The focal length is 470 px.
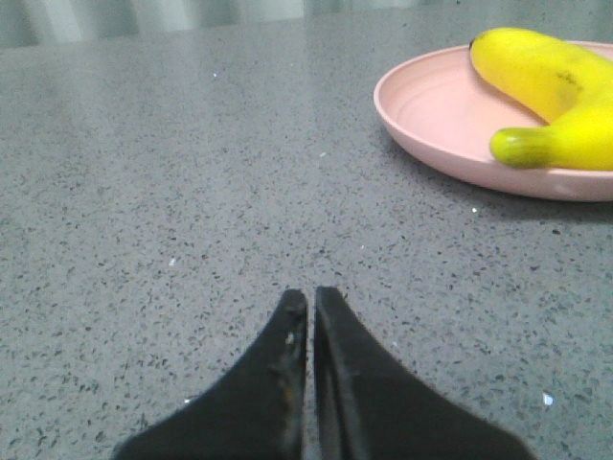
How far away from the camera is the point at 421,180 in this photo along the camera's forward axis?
26.5 centimetres

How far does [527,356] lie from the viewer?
16.4 centimetres

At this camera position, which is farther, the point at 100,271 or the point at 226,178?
the point at 226,178

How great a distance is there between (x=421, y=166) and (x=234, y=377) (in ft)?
0.745

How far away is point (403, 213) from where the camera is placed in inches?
9.45

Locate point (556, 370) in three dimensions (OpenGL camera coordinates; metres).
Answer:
(0.083, -0.053, -0.159)

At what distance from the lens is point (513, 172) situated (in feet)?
0.701

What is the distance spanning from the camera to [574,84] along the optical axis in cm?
25.6

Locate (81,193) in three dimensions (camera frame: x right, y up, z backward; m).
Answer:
(-0.133, 0.011, -0.281)

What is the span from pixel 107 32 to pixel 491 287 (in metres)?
0.634

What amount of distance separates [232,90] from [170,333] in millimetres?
278

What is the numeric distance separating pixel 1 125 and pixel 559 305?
410mm

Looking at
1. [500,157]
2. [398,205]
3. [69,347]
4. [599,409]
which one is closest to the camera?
[599,409]

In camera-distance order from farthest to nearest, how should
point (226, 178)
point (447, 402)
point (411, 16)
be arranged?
point (411, 16) → point (226, 178) → point (447, 402)

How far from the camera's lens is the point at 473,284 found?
195mm

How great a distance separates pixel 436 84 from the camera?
13.96 inches

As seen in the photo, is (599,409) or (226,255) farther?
(226,255)

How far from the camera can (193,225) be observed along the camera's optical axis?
0.245 meters

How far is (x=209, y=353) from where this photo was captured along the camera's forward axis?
0.175m

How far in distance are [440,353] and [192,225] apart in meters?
0.138

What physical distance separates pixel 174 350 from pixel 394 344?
0.081 meters

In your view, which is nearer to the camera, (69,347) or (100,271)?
(69,347)

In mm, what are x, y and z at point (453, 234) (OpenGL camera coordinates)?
(69, -11, -224)
